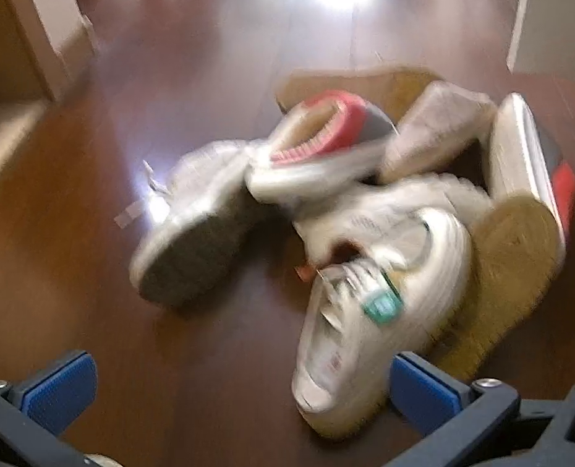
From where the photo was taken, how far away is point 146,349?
19.41 inches

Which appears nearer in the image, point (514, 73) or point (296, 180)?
point (296, 180)

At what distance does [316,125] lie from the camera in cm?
52.9

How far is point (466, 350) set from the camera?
41.4cm

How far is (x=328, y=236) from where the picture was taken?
1.602 feet

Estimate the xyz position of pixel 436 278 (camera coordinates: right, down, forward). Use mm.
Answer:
(134, 39, 399)

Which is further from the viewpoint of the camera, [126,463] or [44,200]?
[44,200]

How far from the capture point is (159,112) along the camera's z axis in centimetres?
76.5

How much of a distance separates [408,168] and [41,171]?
0.57 m

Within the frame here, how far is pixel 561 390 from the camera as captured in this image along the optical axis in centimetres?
43.8

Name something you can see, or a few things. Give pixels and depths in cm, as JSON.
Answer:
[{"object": "green tag", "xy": [384, 302], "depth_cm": 39.0}]

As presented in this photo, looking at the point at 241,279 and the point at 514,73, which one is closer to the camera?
the point at 241,279

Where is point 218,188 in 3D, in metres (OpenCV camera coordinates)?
(-0.078, -0.051, 0.524)

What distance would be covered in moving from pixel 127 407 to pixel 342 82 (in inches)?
21.56

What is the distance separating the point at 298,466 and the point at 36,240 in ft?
1.54

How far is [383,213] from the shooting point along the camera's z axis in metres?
0.49

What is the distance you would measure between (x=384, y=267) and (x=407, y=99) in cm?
36.5

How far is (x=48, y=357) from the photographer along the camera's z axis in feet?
1.59
